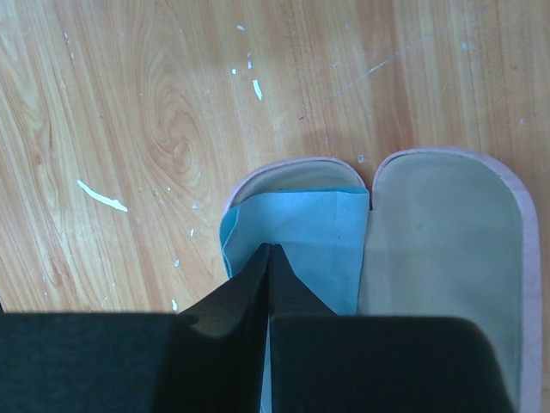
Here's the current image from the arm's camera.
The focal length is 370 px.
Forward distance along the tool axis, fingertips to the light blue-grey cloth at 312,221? 1 centimeter
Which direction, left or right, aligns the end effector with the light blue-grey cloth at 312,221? Right
